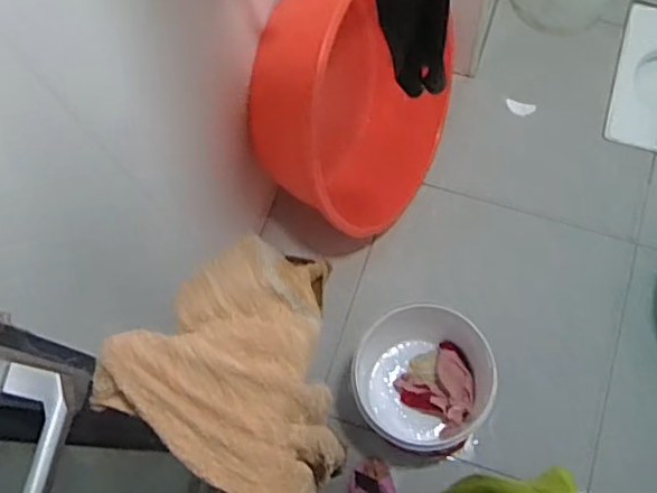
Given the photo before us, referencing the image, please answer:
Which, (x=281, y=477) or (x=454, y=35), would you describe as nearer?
(x=281, y=477)

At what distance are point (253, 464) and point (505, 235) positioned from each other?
3.689ft

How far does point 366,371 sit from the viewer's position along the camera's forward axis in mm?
1476

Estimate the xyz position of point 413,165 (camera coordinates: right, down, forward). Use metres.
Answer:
(0.213, -0.203, 1.611)

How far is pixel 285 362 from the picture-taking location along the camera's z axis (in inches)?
20.31

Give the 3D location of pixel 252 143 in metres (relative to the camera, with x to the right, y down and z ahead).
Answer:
(-0.147, -0.199, 1.269)

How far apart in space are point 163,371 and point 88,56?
494 millimetres

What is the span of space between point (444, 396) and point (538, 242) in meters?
0.398

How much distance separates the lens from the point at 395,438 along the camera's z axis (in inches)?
56.69

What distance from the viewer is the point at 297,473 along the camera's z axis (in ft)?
1.607

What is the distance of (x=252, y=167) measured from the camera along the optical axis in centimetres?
127.6

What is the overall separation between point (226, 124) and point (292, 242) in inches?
14.52

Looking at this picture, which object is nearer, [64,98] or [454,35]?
[64,98]

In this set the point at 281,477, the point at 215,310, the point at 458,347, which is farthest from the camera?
the point at 458,347

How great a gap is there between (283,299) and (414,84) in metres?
0.432

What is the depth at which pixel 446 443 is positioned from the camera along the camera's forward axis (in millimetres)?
1421

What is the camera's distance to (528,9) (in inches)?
67.11

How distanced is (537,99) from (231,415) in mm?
1596

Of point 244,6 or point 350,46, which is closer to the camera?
point 244,6

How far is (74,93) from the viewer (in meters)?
0.797

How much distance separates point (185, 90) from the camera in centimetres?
101.9

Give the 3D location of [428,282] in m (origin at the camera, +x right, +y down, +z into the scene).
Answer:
(0.253, 0.092, 1.635)

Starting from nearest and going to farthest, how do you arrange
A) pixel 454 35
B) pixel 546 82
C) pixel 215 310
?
pixel 215 310 → pixel 454 35 → pixel 546 82
